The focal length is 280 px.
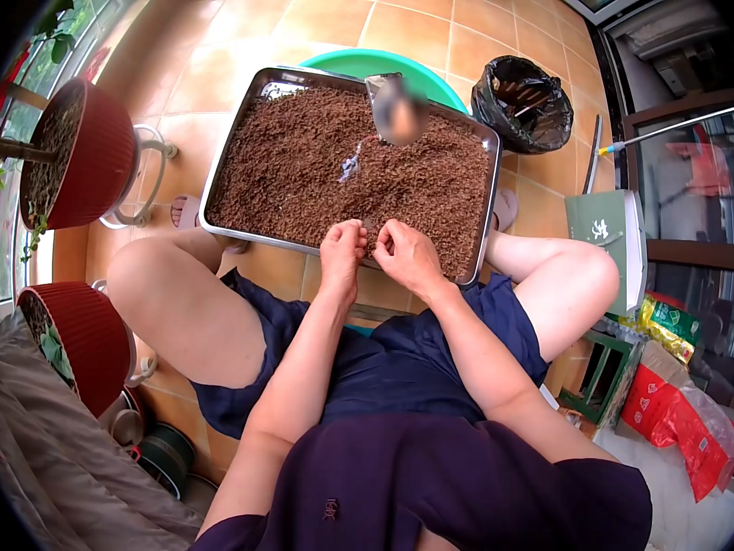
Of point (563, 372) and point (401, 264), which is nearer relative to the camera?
point (401, 264)

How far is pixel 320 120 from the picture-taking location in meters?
0.507

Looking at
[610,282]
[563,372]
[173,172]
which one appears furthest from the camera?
[563,372]

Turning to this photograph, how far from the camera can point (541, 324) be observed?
1.219 ft

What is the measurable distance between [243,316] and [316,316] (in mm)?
103

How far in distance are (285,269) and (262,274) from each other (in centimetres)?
6.4

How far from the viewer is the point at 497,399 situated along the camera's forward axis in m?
0.337

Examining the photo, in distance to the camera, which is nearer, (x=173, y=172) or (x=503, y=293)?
(x=503, y=293)

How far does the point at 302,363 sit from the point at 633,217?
1.042 metres

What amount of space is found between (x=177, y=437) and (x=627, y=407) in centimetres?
151.0

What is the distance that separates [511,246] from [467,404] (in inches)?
13.66

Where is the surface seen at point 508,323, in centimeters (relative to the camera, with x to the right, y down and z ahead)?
(22.4, 7.6, 40.5)

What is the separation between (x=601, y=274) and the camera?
0.327m

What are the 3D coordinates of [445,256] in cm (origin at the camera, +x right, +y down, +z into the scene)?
(16.5, -4.1, 58.0)

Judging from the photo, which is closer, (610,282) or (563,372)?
(610,282)

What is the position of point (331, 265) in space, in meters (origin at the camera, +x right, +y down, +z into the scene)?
(-0.052, -0.015, 0.409)

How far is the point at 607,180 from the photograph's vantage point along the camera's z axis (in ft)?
2.859

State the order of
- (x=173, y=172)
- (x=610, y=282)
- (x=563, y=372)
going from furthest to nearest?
(x=563, y=372) > (x=173, y=172) > (x=610, y=282)

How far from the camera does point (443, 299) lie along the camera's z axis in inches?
15.44

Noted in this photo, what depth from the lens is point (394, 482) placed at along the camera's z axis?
0.654ft

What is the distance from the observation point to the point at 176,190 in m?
0.652

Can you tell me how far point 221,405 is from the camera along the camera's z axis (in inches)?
11.98

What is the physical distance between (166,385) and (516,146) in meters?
1.210
